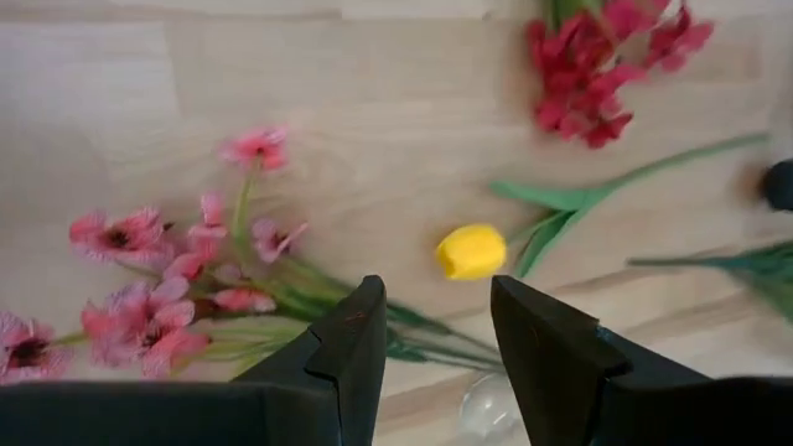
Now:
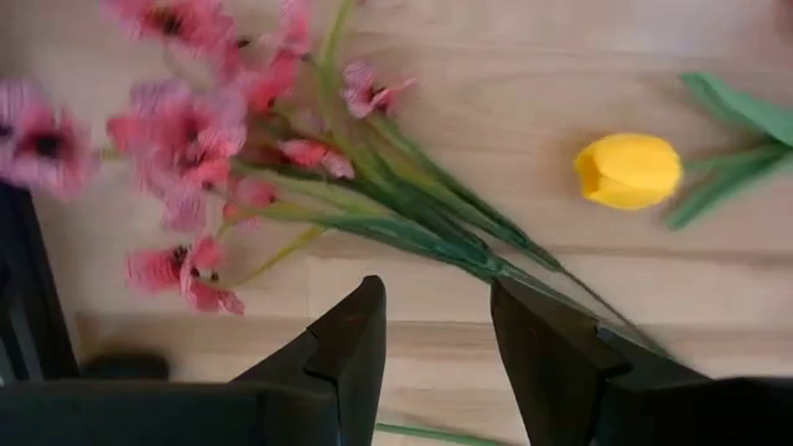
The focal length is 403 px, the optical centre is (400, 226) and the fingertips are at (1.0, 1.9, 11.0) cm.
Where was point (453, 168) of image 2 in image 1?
[349, 278]
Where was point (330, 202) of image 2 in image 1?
[260, 332]
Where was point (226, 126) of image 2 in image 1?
[176, 303]
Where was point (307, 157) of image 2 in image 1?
[235, 301]
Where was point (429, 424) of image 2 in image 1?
out of view
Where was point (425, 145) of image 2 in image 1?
[324, 266]
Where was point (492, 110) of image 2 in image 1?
[368, 230]
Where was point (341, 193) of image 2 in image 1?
[267, 322]
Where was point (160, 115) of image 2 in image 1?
[125, 310]
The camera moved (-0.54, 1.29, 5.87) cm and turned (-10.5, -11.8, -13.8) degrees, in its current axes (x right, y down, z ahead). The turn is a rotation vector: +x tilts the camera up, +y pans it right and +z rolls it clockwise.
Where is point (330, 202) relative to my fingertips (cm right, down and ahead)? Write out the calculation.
Match in image 1: (260, 332)
Lens distortion: small
With the camera's turn undone = (260, 332) rotated by (10.5, 11.8, 13.8) degrees = (339, 229)
Shift in y = 229 − 202 = 27 px
Pixels from centre = 229 − 226 = 3 px
Depth = (focal length × move down − pixels from centre × move ahead) / shift = (403 × 1.29 − 3 × 5.87) / 27 = (519.87 − 17.61) / 27 = 502.26 / 27 = 18.6 cm
Right of the camera = (x − centre x) × depth / focal length = (330 − 400) × 18.6 / 403 = -3.2 cm
Down from the camera = (y − centre y) × depth / focal length = (202 − 226) × 18.6 / 403 = -1.1 cm
From the fingertips = (right, down, depth) − fingertips = (-3.2, -1.1, 18.6) − (1.0, 1.9, 11.0) = (-4.2, -3.0, 7.6) cm
Is that point where the fingertips would close? no
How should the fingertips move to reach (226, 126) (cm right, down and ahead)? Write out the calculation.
Match in image 1: (176, 303)
Lens distortion: small
With the camera's turn undone = (176, 303) rotated by (10.5, 11.8, 13.8) degrees = (273, 184)
Shift in y = 184 − 126 = 58 px
Pixels from centre = 184 − 226 = -42 px
Depth = (focal length × move down − pixels from centre × move ahead) / shift = (403 × 1.29 − (-42) × 5.87) / 58 = (519.87 − (-246.54)) / 58 = 766.41 / 58 = 13.2 cm
Right of the camera = (x − centre x) × depth / focal length = (226 − 400) × 13.2 / 403 = -5.7 cm
Down from the camera = (y − centre y) × depth / focal length = (126 − 226) × 13.2 / 403 = -3.3 cm
From the fingertips = (right, down, depth) − fingertips = (-5.7, -3.3, 13.2) − (1.0, 1.9, 11.0) = (-6.7, -5.2, 2.2) cm
Is that point where the fingertips would close? no
